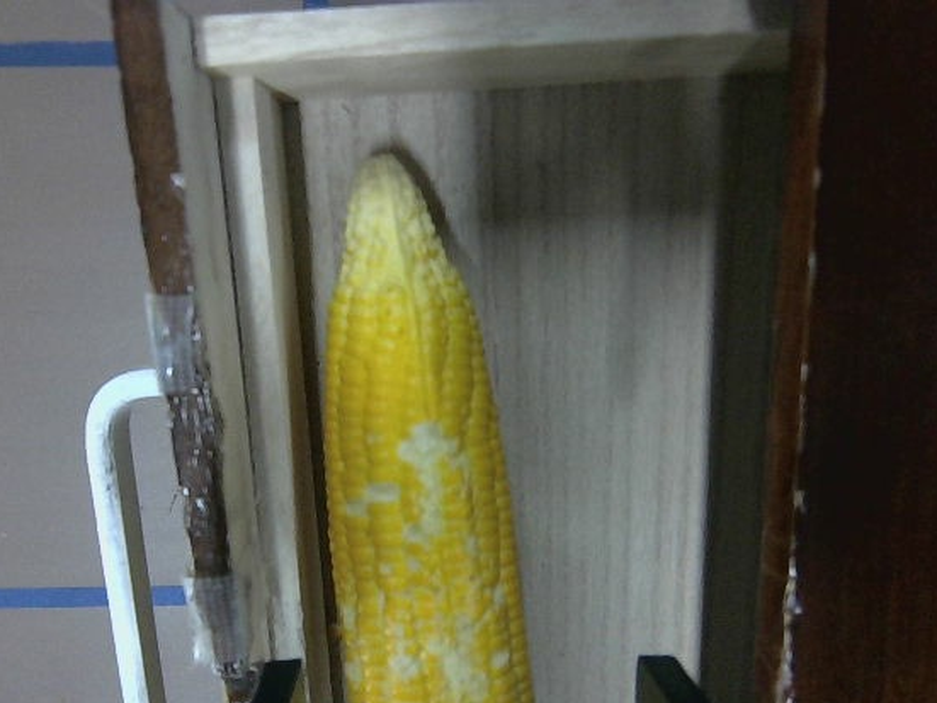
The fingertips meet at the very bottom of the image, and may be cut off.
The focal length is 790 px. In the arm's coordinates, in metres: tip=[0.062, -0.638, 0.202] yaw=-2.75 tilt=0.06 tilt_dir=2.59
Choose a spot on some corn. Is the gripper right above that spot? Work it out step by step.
Corn: pixel (422, 531)
Spot straight below the gripper: (451, 622)
Offset right in the picture ≈ -0.007 m
Offset up in the picture ≈ 0.023 m
Picture right, in the arm's axes = (cos(yaw), sin(yaw)) = (cos(-2.75), sin(-2.75)) = (-0.924, -0.382)
Picture up, in the arm's axes = (-sin(yaw), cos(yaw)) = (0.382, -0.924)
Move = offset right × picture right + offset up × picture up = -0.007 × (-0.924, -0.382) + 0.023 × (0.382, -0.924) = (0.015, -0.019) m
New position = tip + move = (0.062, -0.638) + (0.015, -0.019) = (0.077, -0.657) m
Distance to move = √(0.015² + (-0.019)²) = 0.024 m
Lined up (within 0.02 m)? 0.024 ≥ 0.02, so no
